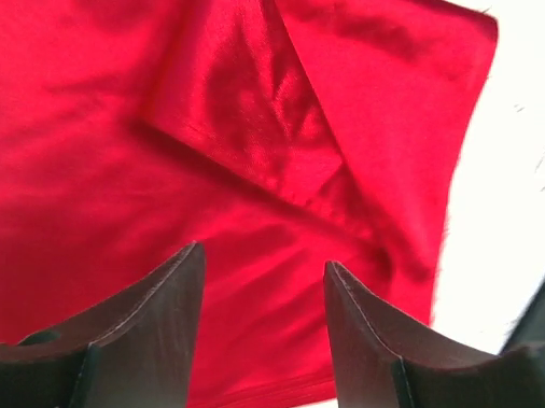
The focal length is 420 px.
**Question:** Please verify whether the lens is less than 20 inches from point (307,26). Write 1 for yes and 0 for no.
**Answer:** 1

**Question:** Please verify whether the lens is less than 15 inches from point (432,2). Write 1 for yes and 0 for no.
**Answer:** 1

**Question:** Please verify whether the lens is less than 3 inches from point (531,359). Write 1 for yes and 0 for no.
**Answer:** 1

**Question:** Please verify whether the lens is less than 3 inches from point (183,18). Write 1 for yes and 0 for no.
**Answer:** 0

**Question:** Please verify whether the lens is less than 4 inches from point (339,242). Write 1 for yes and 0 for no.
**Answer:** 0

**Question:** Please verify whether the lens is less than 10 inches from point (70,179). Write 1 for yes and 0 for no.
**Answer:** 1

